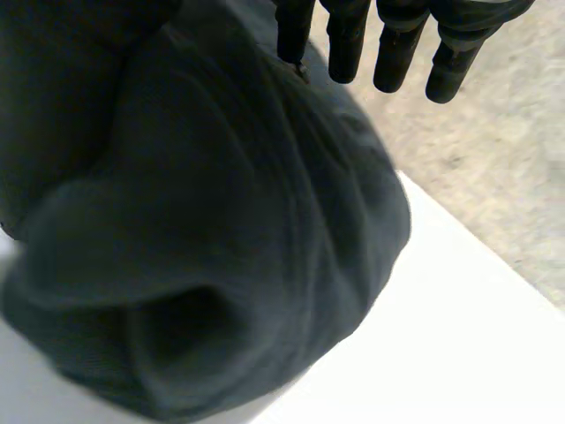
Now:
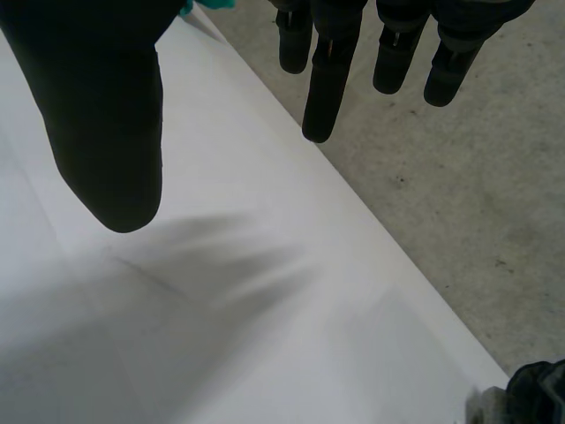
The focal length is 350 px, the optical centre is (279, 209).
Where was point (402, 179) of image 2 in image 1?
[456, 159]
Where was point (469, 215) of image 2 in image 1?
[534, 186]
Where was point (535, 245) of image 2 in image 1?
out of view
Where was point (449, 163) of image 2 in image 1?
[506, 136]
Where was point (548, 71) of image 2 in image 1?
out of view
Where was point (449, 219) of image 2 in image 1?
[513, 192]
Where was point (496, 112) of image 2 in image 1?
[553, 77]
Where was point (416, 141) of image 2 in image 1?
[467, 118]
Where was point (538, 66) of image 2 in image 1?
out of view
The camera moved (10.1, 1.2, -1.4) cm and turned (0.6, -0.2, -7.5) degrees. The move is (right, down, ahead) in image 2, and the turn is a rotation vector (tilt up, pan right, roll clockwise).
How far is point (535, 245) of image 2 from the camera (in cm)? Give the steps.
Same point in image 1: out of view, so can't triangulate
Estimated depth: about 51.9 cm
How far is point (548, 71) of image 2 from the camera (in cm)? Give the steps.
Same point in image 1: out of view, so can't triangulate
Estimated depth: about 50.0 cm
